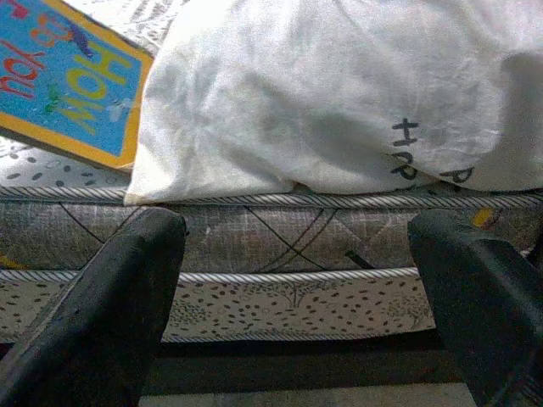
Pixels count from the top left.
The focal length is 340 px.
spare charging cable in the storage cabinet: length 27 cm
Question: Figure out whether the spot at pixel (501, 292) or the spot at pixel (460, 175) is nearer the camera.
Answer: The spot at pixel (501, 292)

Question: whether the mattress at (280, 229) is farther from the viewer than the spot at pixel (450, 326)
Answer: Yes

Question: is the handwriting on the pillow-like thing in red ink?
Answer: No, the handwriting on it is black.

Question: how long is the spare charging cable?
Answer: 27 cm

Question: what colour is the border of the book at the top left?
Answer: yellow-orange

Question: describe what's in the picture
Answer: Two dark gripper fingers point at the side of a patterned mattress, with a white pillow-like item and a colourful book lying on top.

